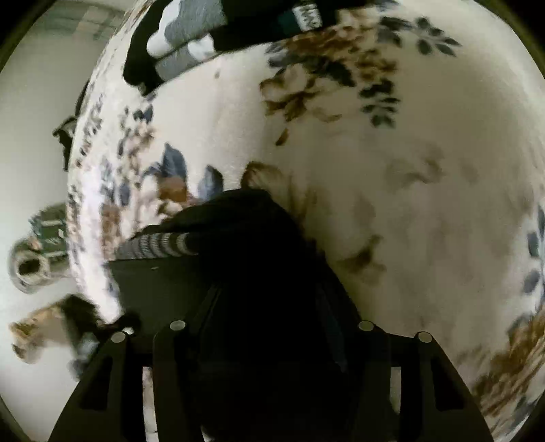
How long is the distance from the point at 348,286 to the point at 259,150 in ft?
0.342

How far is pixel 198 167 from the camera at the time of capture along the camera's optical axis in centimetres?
16.0

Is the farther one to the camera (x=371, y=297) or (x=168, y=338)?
(x=371, y=297)

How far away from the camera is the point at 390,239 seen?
101 mm

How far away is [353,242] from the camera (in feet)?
0.367

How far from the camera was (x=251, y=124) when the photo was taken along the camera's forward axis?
13.6 centimetres

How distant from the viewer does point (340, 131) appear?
0.109 metres

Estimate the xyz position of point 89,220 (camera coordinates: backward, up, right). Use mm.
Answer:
(-305, 23, -363)

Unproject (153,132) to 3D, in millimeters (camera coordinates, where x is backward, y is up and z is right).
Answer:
(-188, 111, -130)

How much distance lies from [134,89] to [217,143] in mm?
227

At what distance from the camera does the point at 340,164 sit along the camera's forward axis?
0.111 m

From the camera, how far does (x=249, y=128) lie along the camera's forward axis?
0.137m

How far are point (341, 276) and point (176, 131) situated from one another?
0.622ft

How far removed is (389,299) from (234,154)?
141mm

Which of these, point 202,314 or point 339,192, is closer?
point 202,314

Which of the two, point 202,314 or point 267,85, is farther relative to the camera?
point 267,85

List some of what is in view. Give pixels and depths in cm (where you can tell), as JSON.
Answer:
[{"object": "black-and-white striped band", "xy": [160, 245]}, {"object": "white blanket", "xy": [391, 211], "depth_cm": 10.0}]

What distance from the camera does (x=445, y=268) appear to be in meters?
0.086
